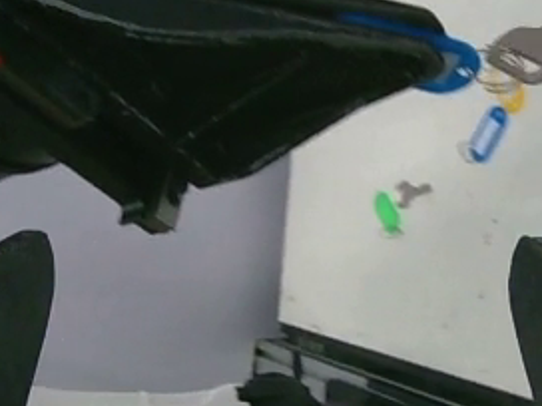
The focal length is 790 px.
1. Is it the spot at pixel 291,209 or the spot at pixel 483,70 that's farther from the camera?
spot at pixel 291,209
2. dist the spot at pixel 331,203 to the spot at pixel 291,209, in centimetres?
9.8
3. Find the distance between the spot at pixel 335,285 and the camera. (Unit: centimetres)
81.2
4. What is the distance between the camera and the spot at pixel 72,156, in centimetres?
22.6
